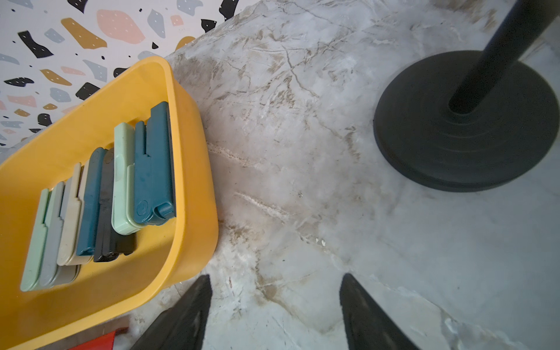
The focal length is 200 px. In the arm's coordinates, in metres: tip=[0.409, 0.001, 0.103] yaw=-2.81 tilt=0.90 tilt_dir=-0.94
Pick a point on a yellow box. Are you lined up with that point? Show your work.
Yellow box: pixel (59, 316)
Spot straight below the gripper: (311, 274)
Offset right in the image: about -0.331 m
Offset up in the image: about -0.057 m
Image right, in the arm's axes = (cos(yaw), sin(yaw)) = (cos(-2.81), sin(-2.81)) = (-0.946, -0.326)
Image up, in the arm's axes = (-sin(yaw), cos(yaw)) = (0.326, -0.946)
Move = offset right * image right + offset up * image up = -0.331 * (-0.946, -0.326) + (-0.057) * (0.326, -0.946) = (0.295, 0.162) m
New position = tip + move = (0.409, 0.001) + (0.295, 0.162) = (0.704, 0.163) m
Length of the move = sqrt(0.295^2 + 0.162^2) = 0.337 m
Lined up (within 0.02 m)? 0.337 >= 0.02, so no
